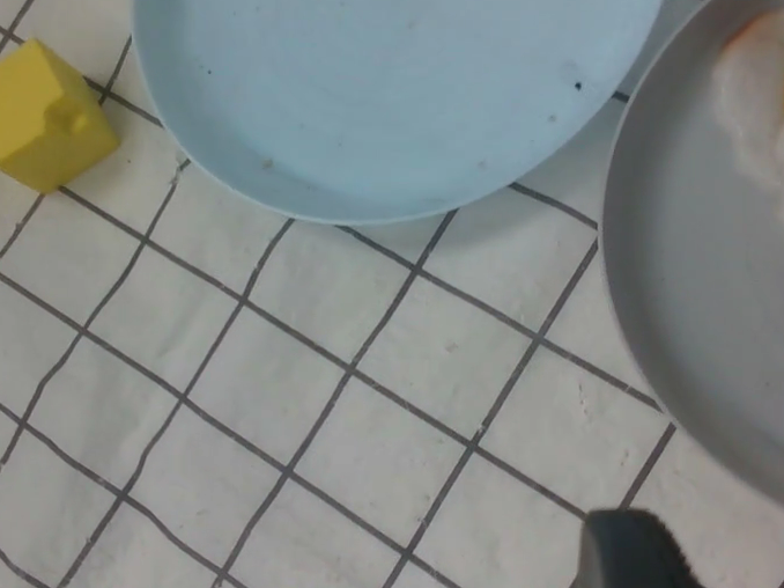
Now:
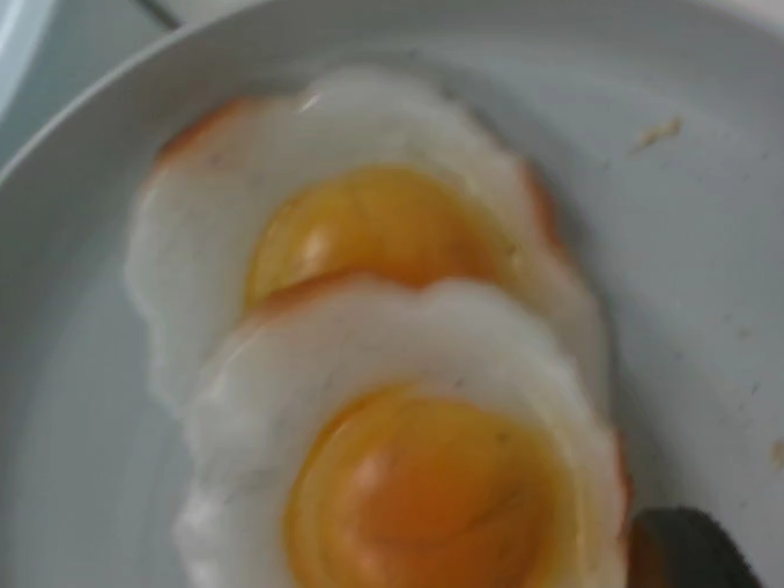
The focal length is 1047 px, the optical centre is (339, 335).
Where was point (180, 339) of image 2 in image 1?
[754, 133]
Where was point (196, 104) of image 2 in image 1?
[741, 17]
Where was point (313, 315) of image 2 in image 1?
out of view
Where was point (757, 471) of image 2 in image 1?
out of view
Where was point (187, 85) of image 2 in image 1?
[738, 6]
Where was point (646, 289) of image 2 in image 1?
out of view
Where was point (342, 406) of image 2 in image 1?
out of view
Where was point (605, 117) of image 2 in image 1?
out of view
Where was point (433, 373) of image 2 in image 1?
out of view
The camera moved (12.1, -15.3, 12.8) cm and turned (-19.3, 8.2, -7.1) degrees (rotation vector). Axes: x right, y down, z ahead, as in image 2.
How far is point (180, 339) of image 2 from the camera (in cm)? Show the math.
Match in image 1: (754, 133)
Lens distortion: small
Without the rotation = (754, 133) rotated by (19.3, -8.2, 7.1) degrees = (673, -202)
Shift in y = -202 - 339 = -541 px
Pixels from centre = -202 - 335 = -537 px
Depth = (focal length * move down - pixels from centre * move ahead) / shift = (1047 * (-15.3) - (-537) * 12.8) / (-541) = (-16019.1 - (-6873.6)) / (-541) = -9145.5 / (-541) = 16.9 cm
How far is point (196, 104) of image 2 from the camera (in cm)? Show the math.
Match in image 1: (741, 17)
Lens distortion: small
Without the rotation = (741, 17) rotated by (19.3, -8.2, 7.1) degrees = (691, -346)
Shift in x = 691 - 196 = 495 px
Pixels from centre = 691 - 339 = 352 px
Depth = (focal length * move right - pixels from centre * move ahead) / shift = (1047 * 12.1 - 352 * 12.8) / 495 = (12668.7 - 4505.6) / 495 = 8163.1 / 495 = 16.5 cm
